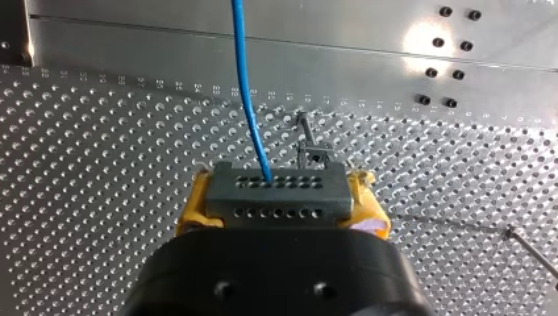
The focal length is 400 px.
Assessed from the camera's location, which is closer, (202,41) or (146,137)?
(202,41)

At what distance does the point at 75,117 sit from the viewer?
1.490ft

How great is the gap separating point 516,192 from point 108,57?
1.655 feet

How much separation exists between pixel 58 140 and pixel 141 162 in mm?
97

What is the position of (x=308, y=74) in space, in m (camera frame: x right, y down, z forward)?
(0.031, -0.105, 0.439)

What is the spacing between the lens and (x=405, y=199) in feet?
1.62

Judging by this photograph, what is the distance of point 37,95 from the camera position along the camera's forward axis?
445 millimetres

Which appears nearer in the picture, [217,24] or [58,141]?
[217,24]

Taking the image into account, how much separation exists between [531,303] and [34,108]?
684 mm

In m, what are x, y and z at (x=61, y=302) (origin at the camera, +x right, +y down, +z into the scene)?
(-0.300, 0.182, 0.544)

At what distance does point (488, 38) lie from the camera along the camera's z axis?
0.43 meters

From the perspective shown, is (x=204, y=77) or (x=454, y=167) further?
(x=454, y=167)

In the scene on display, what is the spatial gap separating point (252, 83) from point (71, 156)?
0.758 ft

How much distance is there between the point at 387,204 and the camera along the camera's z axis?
1.631ft

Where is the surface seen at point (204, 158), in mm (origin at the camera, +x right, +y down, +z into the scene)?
(-91, -13, 473)

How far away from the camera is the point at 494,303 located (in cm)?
55.1

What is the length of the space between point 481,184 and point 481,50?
161 millimetres

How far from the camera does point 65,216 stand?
49.9 centimetres

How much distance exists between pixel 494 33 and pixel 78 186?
0.51m

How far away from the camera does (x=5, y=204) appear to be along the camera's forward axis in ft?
1.61

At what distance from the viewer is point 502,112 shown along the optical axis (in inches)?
17.90
